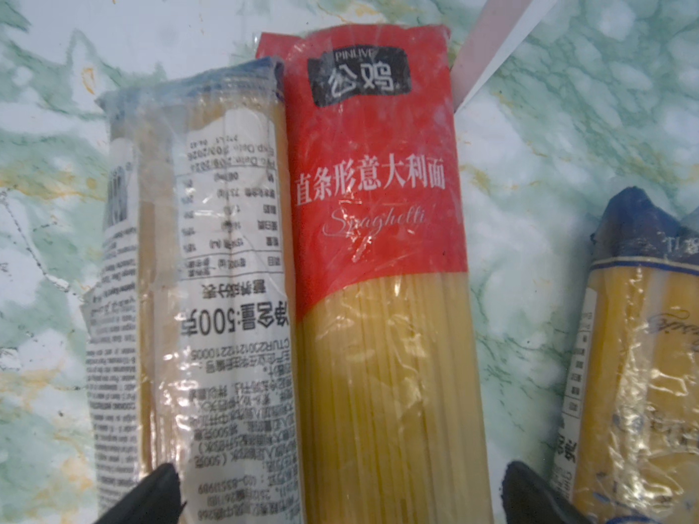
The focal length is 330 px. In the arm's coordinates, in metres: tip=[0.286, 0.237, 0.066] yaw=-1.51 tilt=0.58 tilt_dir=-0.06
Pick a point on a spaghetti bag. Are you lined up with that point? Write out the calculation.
Spaghetti bag: at (388, 384)
Where the gripper would land: (329, 449)
Gap right in the image ~ 0.020 m
Gap up in the image ~ 0.022 m
Image right, in the arm's axes = (cos(yaw), sin(yaw)) = (cos(-1.51), sin(-1.51)) = (0.061, -0.998)
Image up, in the arm's axes = (-sin(yaw), cos(yaw)) = (0.998, 0.061)
Move = gap right * image right + gap up * image up = 0.020 * (0.061, -0.998) + 0.022 * (0.998, 0.061) = (0.023, -0.019) m
New position = tip + move = (0.286, 0.237) + (0.023, -0.019) = (0.309, 0.218) m
Length of the move = sqrt(0.023**2 + (-0.019)**2) = 0.030 m
Lined up (within 0.02 m)? 0.030 >= 0.02, so no
